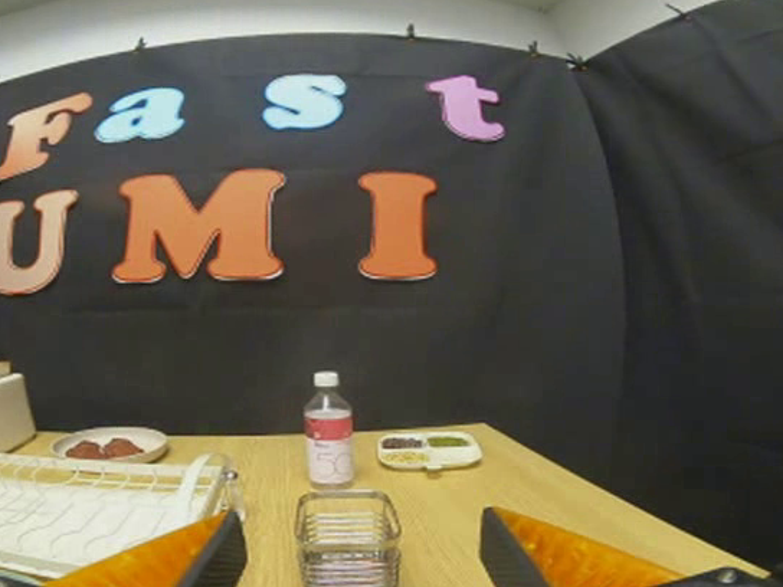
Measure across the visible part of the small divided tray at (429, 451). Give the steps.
Real size ≈ 16.4 cm
Edges: (376, 451), (481, 451)
Size in pixels = 481 - 376 = 105 px
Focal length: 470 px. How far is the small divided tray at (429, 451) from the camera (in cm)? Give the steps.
Depth = focal length · real size / size in pixels = 470 · 16.4 / 105 = 73.4 cm
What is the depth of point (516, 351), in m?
0.923
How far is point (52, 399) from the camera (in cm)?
86.6
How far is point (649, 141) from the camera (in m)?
0.751
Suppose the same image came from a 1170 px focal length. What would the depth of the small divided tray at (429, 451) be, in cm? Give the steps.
Depth = focal length · real size / size in pixels = 1170 · 16.4 / 105 = 182.7 cm
